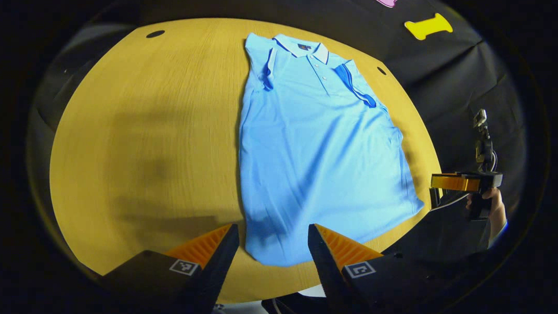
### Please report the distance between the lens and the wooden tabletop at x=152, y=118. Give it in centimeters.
around 16.5 centimeters

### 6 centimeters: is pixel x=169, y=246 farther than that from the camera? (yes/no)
yes

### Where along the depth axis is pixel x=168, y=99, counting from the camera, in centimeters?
around 18.2 centimeters

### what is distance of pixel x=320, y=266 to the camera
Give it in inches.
around 3.7 inches

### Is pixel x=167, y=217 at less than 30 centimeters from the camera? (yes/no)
yes

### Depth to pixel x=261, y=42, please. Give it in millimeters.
around 297 millimeters

